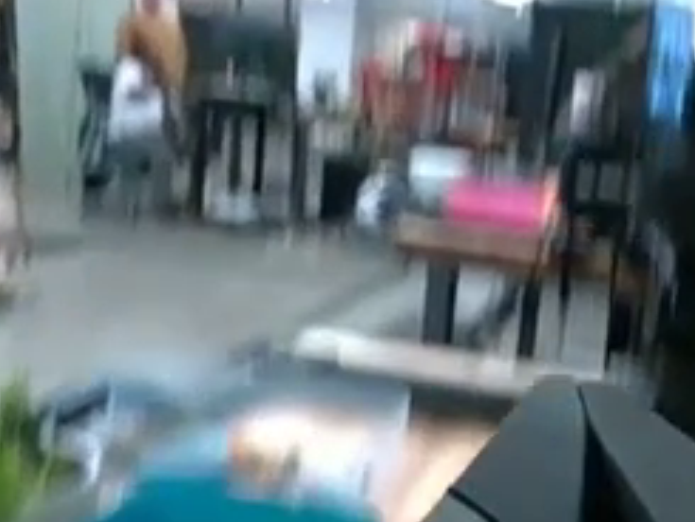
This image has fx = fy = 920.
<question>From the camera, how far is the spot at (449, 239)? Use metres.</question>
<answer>1.94 metres</answer>
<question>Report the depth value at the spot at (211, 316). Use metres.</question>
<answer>3.58 metres</answer>
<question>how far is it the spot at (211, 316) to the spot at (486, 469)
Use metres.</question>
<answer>3.54 metres</answer>
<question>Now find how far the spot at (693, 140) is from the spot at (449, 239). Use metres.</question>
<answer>1.30 metres</answer>
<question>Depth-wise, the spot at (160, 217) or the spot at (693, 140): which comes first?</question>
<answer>the spot at (693, 140)</answer>
